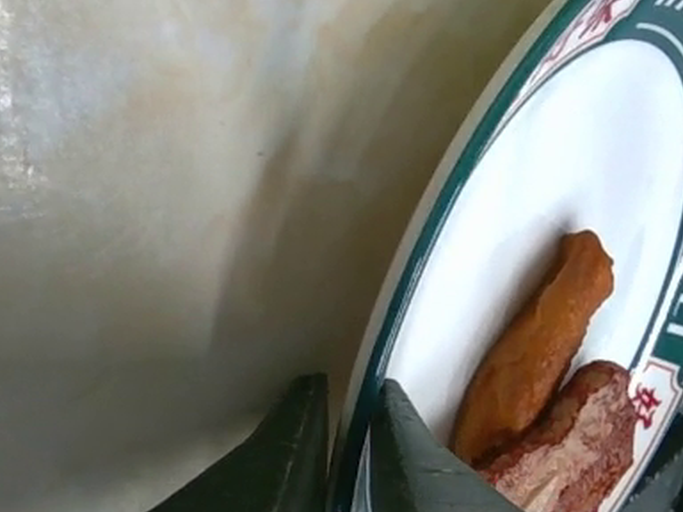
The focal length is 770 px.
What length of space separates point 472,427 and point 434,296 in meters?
0.04

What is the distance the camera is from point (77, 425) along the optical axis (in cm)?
11.4

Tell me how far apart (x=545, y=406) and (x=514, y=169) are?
62 mm

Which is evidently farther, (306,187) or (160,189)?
(306,187)

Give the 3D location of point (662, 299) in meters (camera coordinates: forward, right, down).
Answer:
(0.257, 0.108, 0.015)

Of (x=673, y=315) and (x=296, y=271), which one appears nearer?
(x=296, y=271)

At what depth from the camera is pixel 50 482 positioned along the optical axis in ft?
0.37

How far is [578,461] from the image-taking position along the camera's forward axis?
196 mm

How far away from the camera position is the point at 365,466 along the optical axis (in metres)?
0.13

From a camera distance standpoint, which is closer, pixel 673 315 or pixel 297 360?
pixel 297 360

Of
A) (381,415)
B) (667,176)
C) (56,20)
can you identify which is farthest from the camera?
(667,176)

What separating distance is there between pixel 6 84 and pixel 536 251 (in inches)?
5.23

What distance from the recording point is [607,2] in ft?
0.49

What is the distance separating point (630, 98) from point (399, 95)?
0.259 feet

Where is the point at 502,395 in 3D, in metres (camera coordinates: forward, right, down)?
(0.181, 0.038, 0.033)

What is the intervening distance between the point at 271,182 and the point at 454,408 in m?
0.09

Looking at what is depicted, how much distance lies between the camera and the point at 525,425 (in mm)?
184

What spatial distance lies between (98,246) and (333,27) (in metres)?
0.05

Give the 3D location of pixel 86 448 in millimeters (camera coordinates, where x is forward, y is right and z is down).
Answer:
(117, -39, 30)

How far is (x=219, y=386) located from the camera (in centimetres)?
13.4

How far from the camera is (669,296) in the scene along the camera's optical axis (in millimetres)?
257

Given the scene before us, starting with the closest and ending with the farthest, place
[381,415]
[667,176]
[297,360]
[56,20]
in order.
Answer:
[56,20], [381,415], [297,360], [667,176]

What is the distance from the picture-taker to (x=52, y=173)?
3.86 inches
